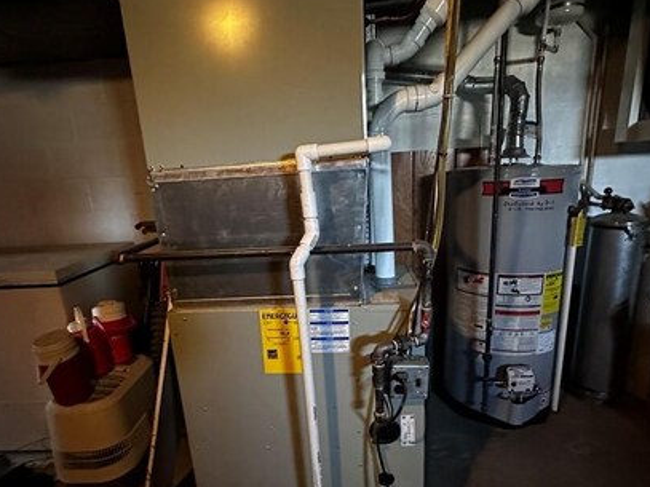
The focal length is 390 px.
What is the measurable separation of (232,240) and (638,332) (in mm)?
2138

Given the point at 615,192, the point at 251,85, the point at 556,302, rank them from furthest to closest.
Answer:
the point at 615,192
the point at 556,302
the point at 251,85

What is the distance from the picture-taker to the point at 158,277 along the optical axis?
2145 mm

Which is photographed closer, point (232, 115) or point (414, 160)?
point (232, 115)

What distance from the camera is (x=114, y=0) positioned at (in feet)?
6.19

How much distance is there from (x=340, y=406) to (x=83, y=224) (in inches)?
90.1

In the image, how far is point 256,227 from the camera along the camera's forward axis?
3.53 ft

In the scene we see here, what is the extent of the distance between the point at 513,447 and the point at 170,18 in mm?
2107

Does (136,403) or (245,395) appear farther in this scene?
(136,403)

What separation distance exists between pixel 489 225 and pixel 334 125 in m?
1.07

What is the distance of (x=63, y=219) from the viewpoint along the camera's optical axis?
8.50 ft

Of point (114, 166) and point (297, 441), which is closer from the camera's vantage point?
point (297, 441)

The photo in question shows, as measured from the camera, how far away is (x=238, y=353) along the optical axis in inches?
43.4

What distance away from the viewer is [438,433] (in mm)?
1893

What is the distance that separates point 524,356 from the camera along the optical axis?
1826mm

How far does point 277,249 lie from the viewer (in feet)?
3.29

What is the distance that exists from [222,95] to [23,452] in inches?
80.5

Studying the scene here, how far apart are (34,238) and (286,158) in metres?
2.42

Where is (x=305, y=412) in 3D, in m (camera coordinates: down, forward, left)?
(0.51, 1.12, 0.06)

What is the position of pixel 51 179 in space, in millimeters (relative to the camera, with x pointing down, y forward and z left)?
(-389, 2556, 1742)

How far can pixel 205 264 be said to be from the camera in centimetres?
109

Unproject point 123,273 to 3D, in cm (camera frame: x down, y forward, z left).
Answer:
(18, 222, 115)

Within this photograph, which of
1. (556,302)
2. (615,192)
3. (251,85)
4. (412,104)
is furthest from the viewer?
(615,192)
